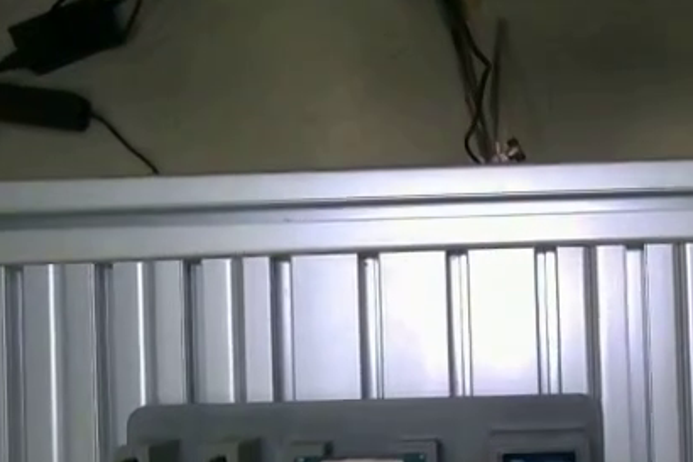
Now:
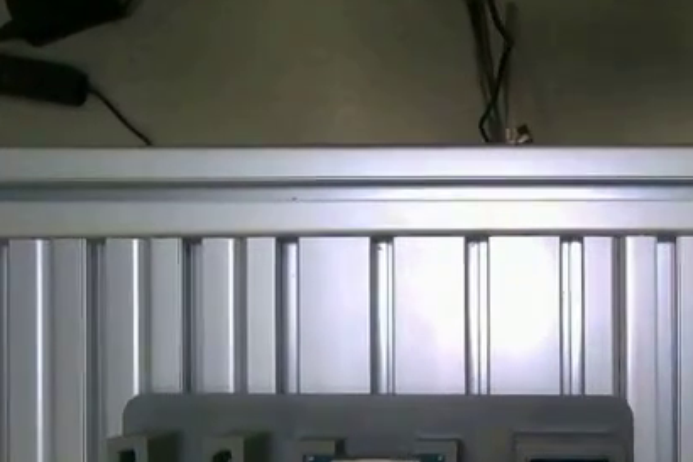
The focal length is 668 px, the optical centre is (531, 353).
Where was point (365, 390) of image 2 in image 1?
[356, 396]
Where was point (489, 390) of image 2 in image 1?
[472, 392]
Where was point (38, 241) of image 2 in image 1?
[49, 266]
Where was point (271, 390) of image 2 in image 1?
[268, 398]
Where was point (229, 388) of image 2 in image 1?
[229, 398]
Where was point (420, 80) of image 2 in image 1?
[413, 96]
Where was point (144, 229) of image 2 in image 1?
[145, 252]
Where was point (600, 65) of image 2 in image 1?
[589, 77]
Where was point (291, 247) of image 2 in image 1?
[284, 265]
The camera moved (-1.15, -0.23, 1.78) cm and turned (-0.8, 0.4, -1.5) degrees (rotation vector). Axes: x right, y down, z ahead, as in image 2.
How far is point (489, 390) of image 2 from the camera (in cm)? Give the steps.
Same point in image 1: (472, 392)
Lens distortion: small
Without the rotation = (472, 392) rotated by (0.8, -0.4, 1.5) degrees = (466, 381)
Parallax in x = 466 - 489 = -23 px
Pixels from centre = 466 - 531 = -65 px
Depth = (focal length * move right - pixels from centre * move ahead) / parallax = (668 * (-1.15) - (-65) * 1.78) / (-23) = (-768.2 - (-115.7)) / (-23) = -652.5 / (-23) = 28.4 cm
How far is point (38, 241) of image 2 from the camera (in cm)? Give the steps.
Same point in image 1: (49, 266)
Lens distortion: too large to triangulate
Depth ~ 27.3 cm
